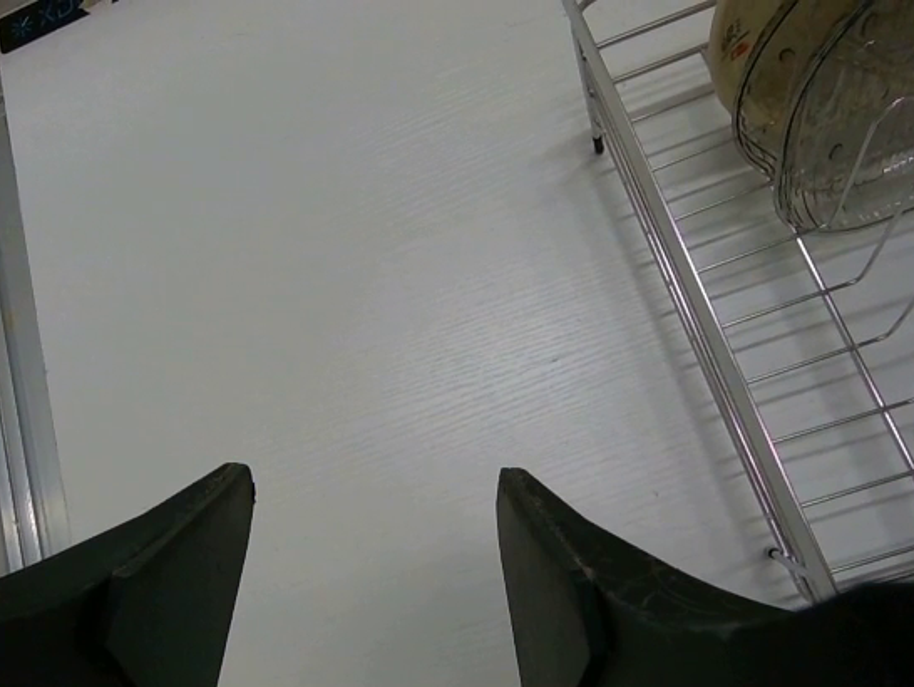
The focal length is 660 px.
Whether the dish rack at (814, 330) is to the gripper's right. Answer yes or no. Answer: yes
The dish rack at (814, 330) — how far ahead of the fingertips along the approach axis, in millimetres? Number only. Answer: 158
